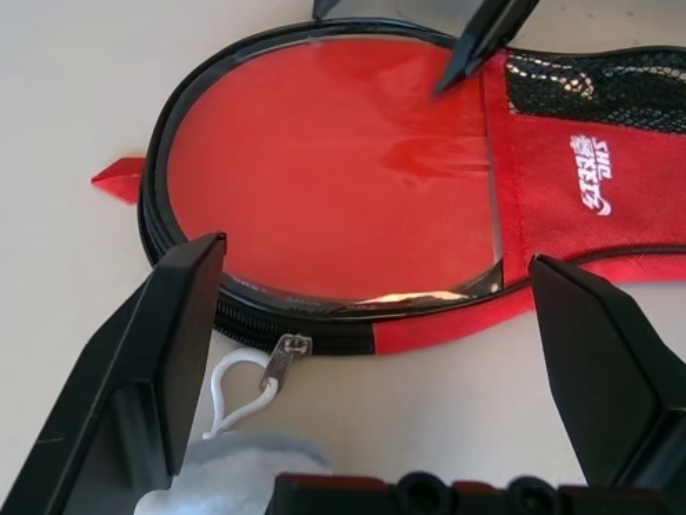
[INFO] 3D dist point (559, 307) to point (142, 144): 22.9 centimetres
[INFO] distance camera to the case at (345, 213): 23.2 centimetres
